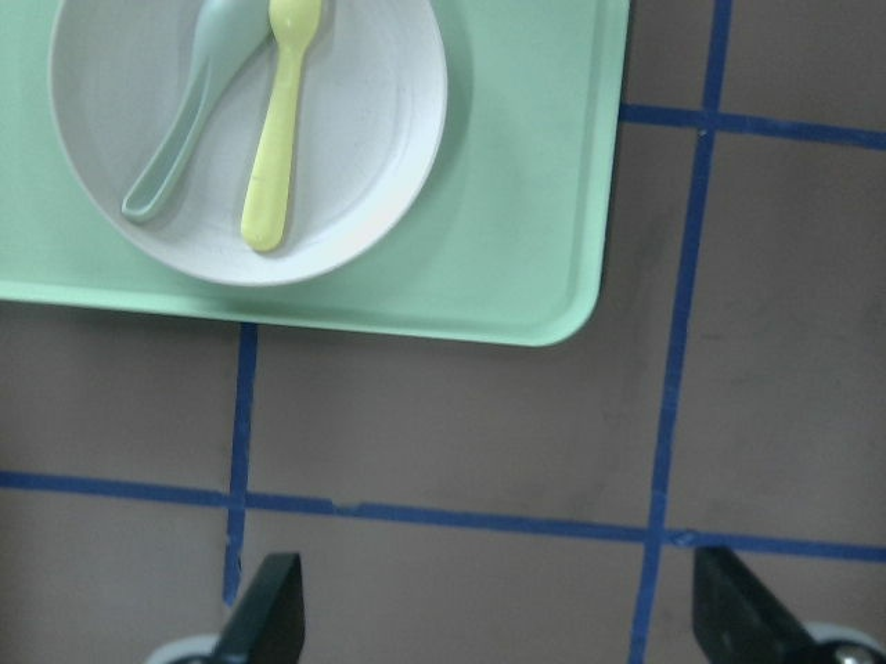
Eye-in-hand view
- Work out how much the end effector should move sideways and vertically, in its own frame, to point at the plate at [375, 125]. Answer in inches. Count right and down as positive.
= (-2.0, -5.9)
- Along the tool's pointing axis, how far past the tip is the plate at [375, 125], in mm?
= 204
